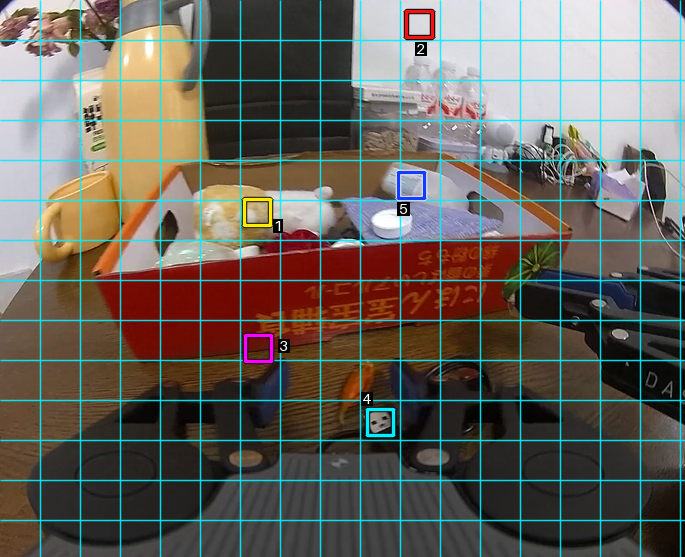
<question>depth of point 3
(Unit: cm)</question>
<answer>about 19.0 cm</answer>
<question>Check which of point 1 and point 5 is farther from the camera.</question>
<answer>point 5</answer>
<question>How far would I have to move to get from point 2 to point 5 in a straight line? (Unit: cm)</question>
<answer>about 45.8 cm</answer>
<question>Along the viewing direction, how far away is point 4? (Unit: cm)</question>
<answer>about 14.6 cm</answer>
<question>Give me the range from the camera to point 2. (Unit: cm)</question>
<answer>about 46.9 cm</answer>
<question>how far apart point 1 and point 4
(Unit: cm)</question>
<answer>about 16.5 cm</answer>
